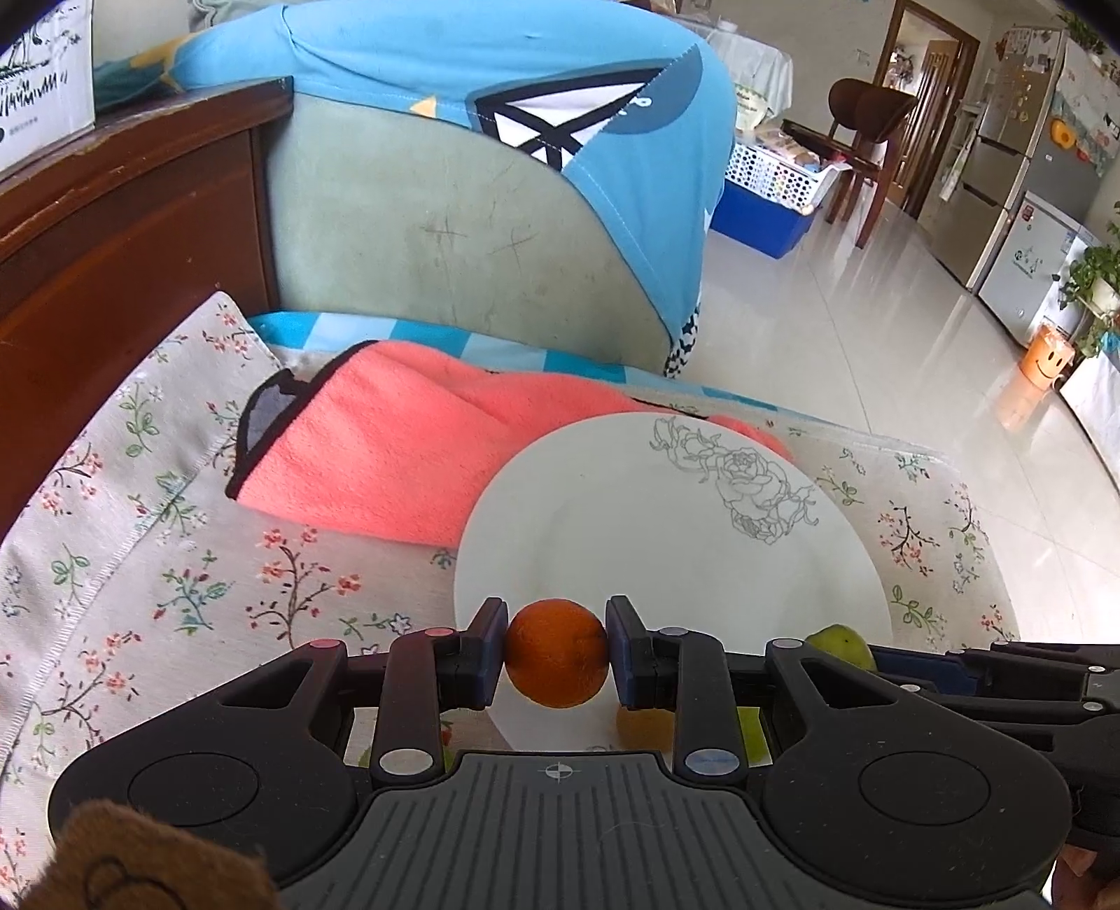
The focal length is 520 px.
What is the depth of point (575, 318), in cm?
34.7
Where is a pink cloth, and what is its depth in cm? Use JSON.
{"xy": [394, 450], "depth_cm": 22.9}
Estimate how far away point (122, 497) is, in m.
0.195
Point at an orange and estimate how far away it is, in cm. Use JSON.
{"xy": [558, 661], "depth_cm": 12.8}
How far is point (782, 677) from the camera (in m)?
0.081
